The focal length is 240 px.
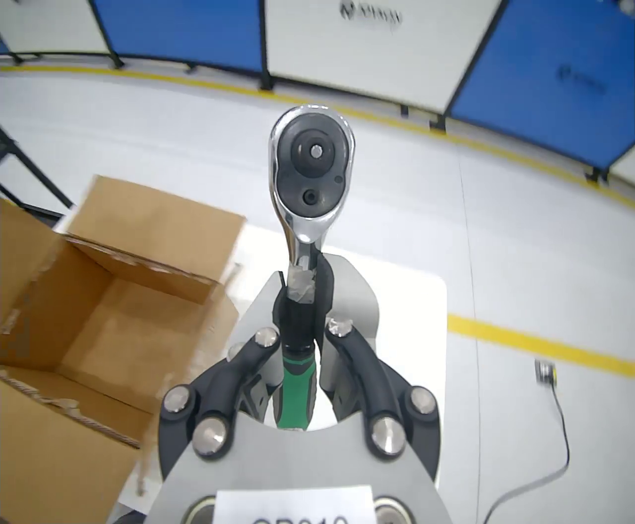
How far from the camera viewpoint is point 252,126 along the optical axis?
5.681ft

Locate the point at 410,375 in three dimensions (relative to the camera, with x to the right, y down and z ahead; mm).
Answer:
(200, 233, 476)

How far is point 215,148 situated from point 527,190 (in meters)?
2.366

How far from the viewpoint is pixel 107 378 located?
1.404 feet

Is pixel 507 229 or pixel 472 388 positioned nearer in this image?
pixel 472 388

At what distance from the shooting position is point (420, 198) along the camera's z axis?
159.0 centimetres

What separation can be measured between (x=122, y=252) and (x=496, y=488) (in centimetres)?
152.1

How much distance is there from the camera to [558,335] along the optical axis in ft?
4.064

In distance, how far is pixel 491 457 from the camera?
3.109 feet

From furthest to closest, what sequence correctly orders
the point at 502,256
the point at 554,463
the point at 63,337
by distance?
the point at 502,256 → the point at 554,463 → the point at 63,337

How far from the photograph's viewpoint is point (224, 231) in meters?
0.389

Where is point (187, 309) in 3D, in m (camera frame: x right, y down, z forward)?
(-0.256, 0.103, 0.490)

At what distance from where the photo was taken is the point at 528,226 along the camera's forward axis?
1.591 m

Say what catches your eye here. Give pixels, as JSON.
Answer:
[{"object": "ratchet wrench", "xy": [310, 163]}]

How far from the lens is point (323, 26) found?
1.589 metres

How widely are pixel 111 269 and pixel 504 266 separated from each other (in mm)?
1845

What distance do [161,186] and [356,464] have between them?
1689mm

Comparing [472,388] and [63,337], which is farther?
[472,388]
